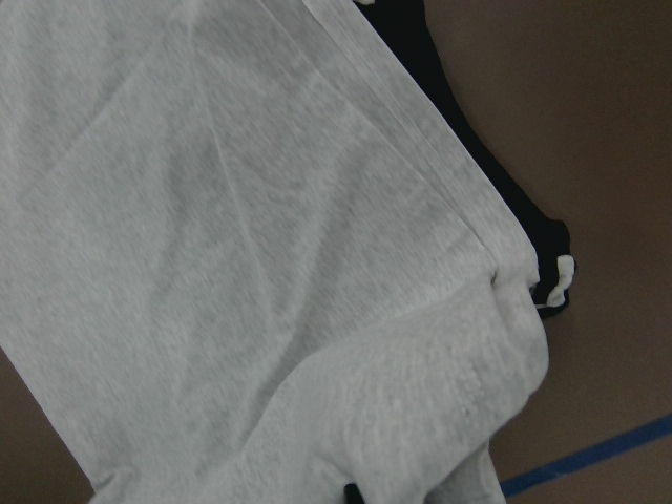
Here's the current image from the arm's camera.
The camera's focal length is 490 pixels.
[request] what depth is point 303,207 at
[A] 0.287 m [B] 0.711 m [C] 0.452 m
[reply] A
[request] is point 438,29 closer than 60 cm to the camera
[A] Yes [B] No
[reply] A
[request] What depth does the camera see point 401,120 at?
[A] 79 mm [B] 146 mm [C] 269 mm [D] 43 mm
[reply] C
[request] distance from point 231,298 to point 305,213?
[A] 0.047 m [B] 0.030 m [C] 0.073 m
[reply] C
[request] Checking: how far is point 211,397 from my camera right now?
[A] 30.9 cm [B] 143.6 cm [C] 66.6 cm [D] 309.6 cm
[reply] A
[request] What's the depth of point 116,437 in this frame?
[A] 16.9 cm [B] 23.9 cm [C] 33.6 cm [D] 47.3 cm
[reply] C
